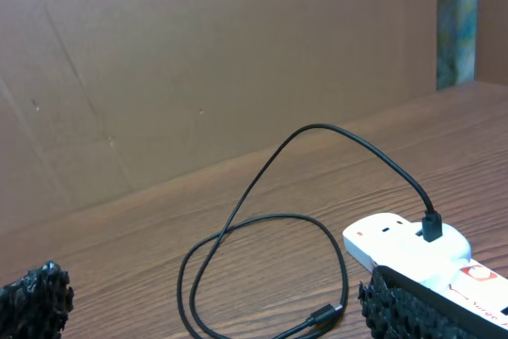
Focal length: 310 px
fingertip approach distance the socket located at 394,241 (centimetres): 13.7
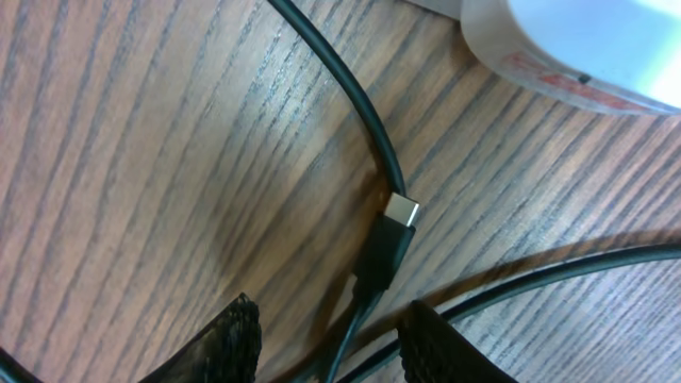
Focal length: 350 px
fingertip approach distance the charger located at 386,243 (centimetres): 1.3
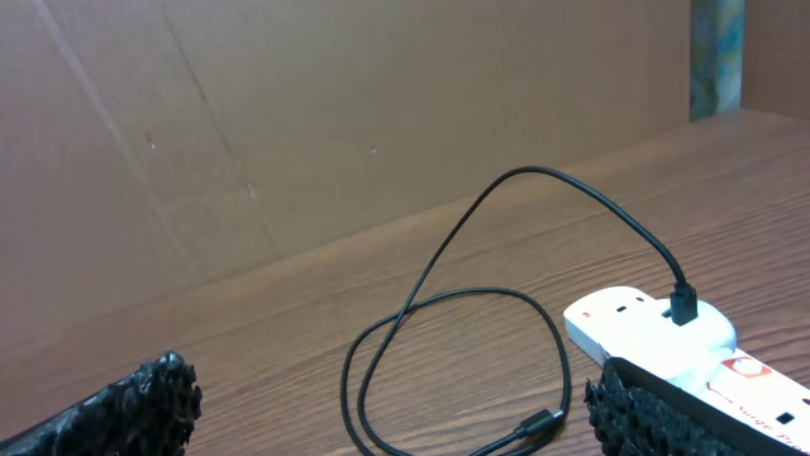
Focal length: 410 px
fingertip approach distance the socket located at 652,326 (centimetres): 12.9
